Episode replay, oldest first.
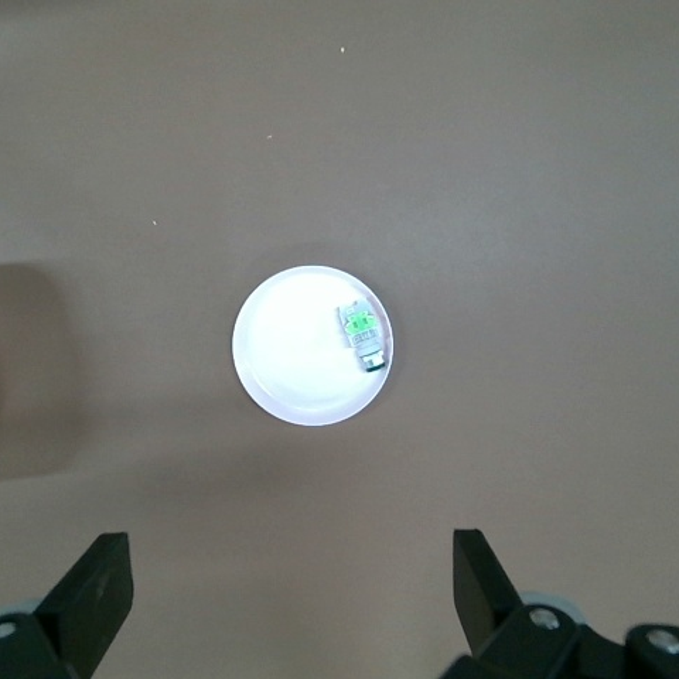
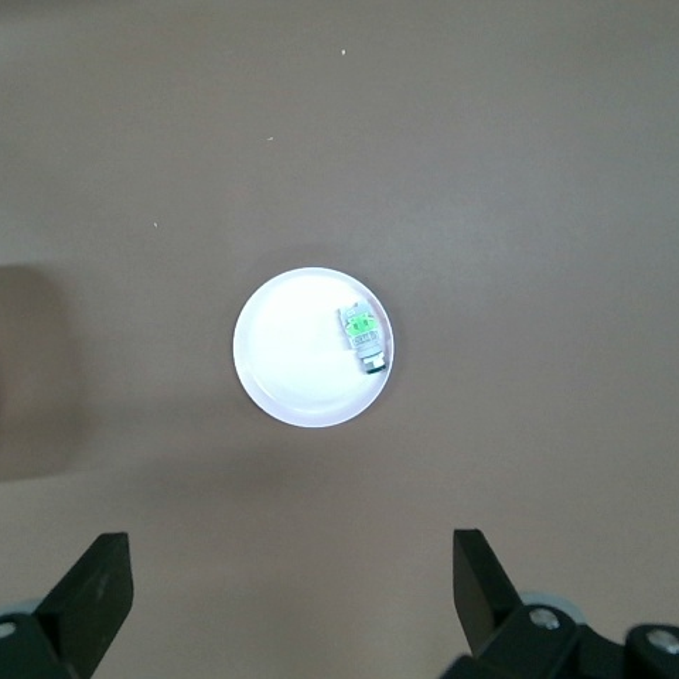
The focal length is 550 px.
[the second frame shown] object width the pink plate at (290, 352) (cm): 18.5
